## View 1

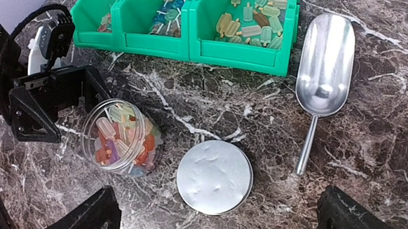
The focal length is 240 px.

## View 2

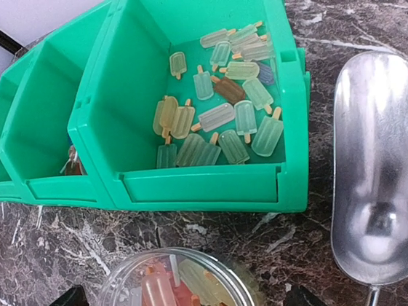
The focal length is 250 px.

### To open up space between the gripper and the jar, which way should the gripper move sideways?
Right.

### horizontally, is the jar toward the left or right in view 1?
Left.

